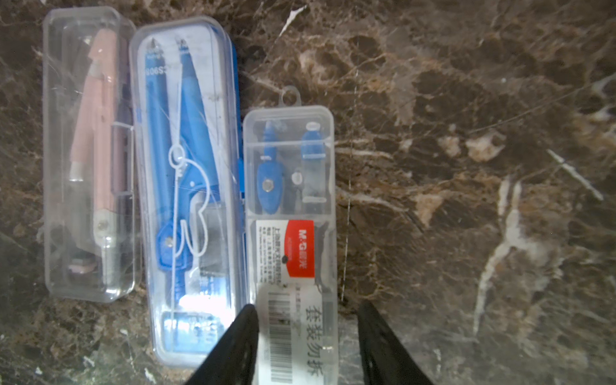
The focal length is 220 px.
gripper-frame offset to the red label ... 0.003 metres to the left / 0.024 metres up / 0.011 metres forward.
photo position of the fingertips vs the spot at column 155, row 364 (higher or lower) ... Higher.
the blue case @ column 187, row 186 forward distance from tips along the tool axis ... 0.030 metres.
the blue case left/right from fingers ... 0.058 metres to the left.
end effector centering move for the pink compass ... 0.118 metres to the left / 0.054 metres up.
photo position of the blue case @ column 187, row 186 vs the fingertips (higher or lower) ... Higher.
